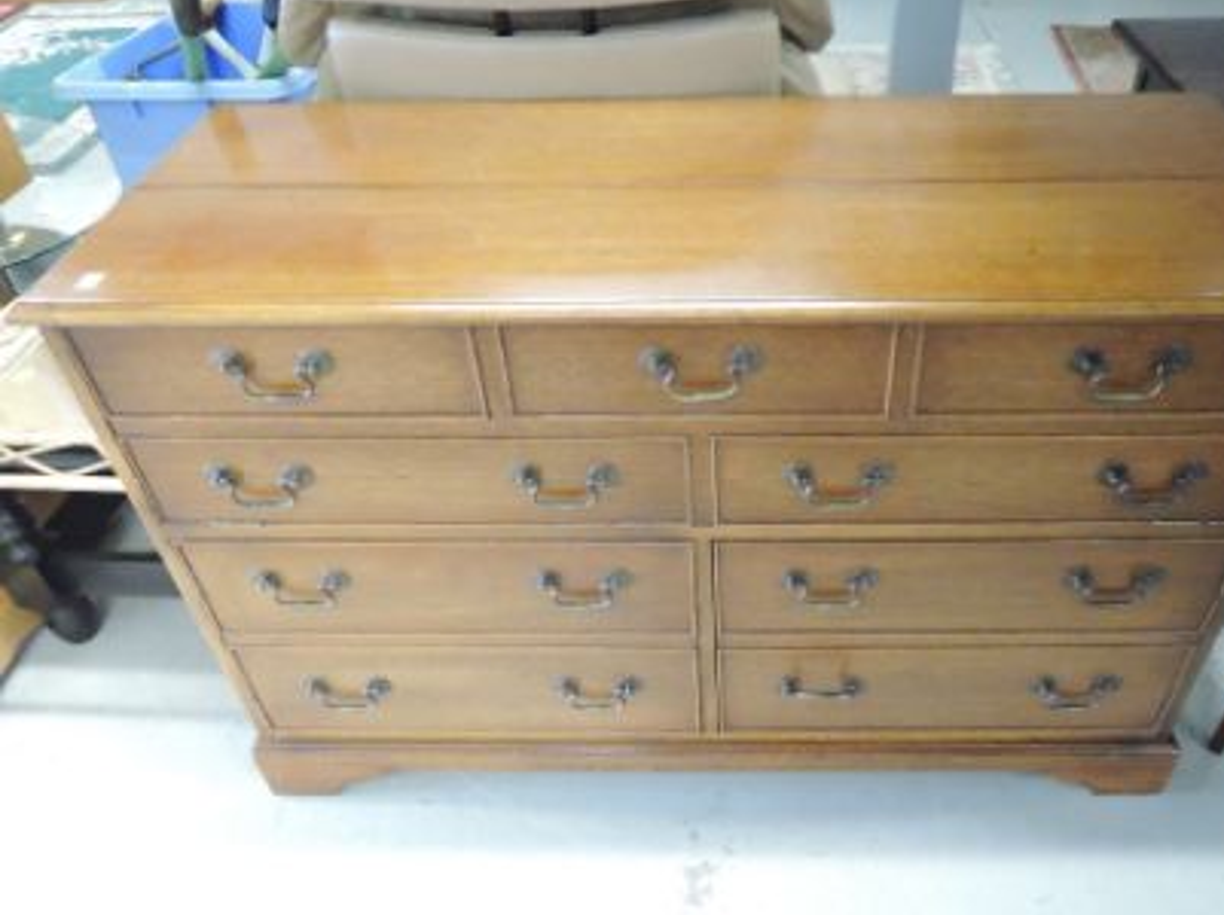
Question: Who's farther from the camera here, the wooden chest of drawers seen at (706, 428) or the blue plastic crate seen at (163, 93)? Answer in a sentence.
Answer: Given the wooden chest of drawers seen at (706, 428) and the blue plastic crate seen at (163, 93), the farther one from the lens is the blue plastic crate.

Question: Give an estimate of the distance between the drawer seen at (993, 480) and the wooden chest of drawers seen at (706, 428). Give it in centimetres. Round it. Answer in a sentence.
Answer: A straight line from the drawer seen at (993, 480) to the wooden chest of drawers seen at (706, 428) would be 31 centimetres long.

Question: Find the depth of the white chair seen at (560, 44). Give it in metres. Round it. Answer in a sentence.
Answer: The camera sees the white chair seen at (560, 44) at a depth of 1.49 metres.

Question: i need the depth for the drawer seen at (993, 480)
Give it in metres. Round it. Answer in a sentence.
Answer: The estimated depth of the drawer seen at (993, 480) from the camera is 1.31 metres.

